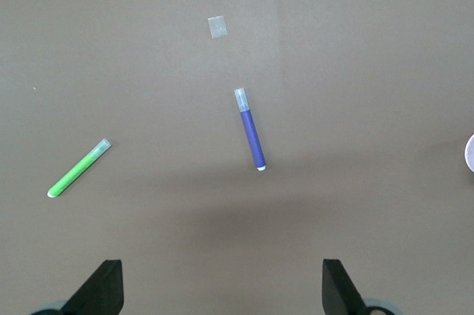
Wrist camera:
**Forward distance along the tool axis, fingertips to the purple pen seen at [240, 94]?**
367 mm

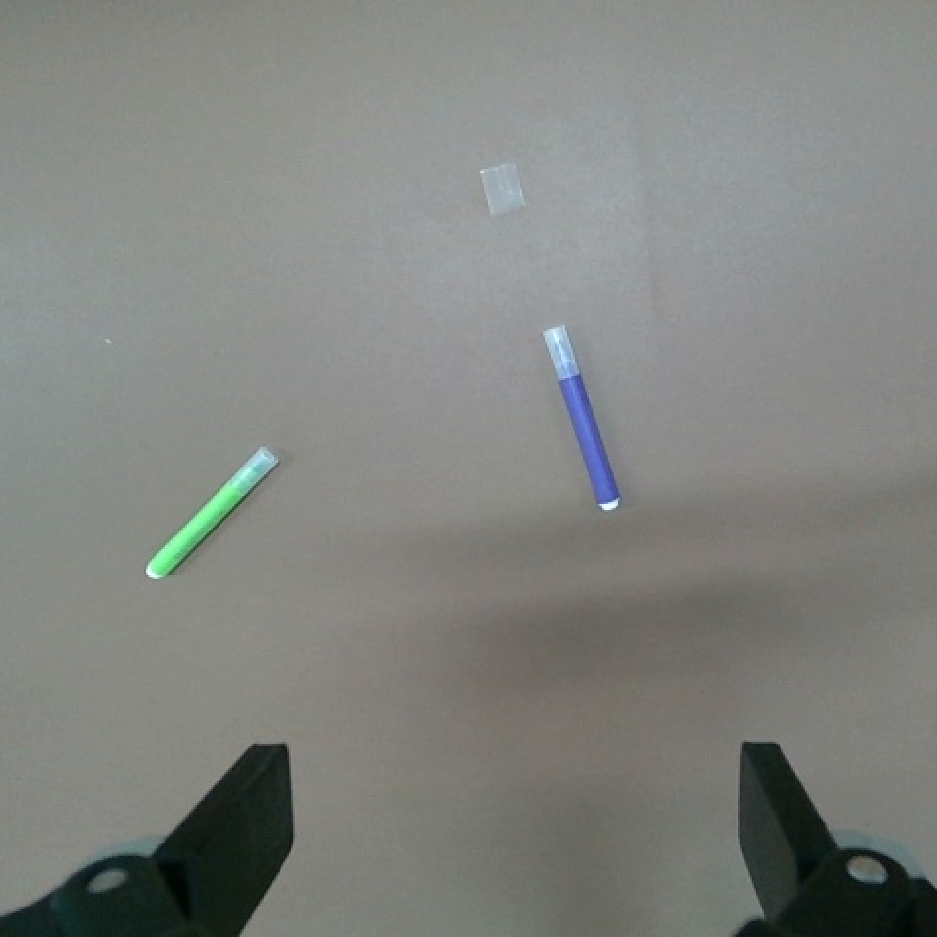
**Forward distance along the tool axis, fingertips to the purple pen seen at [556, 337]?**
370 mm

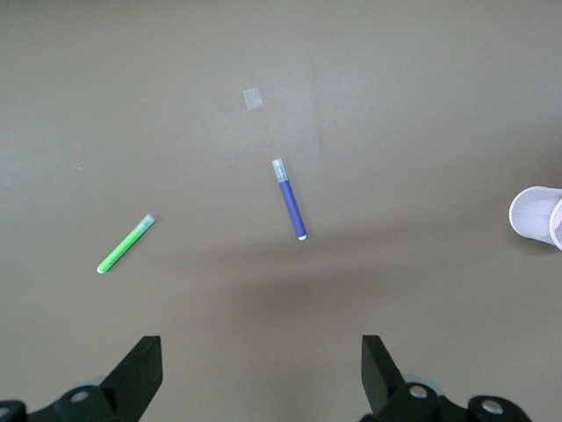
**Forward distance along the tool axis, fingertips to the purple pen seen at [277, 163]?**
374 mm

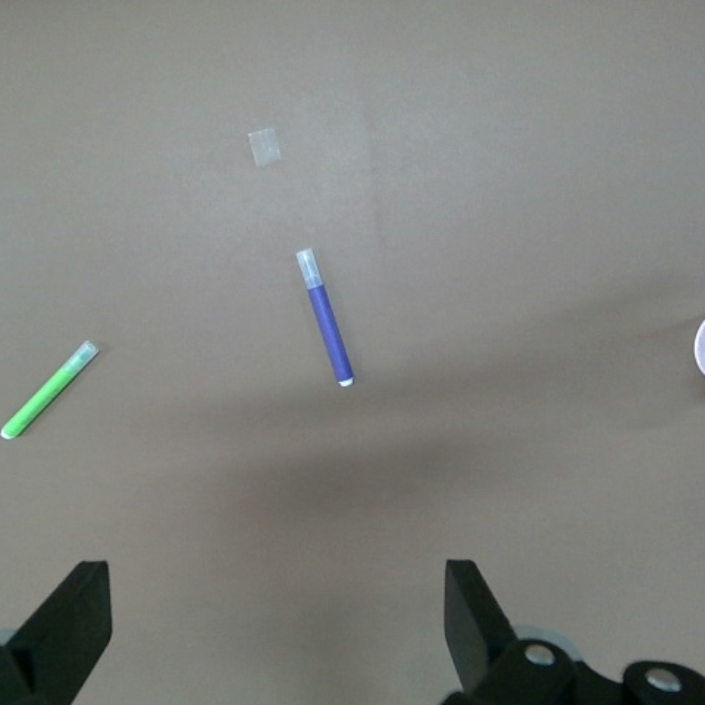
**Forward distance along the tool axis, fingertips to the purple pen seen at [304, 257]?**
371 mm

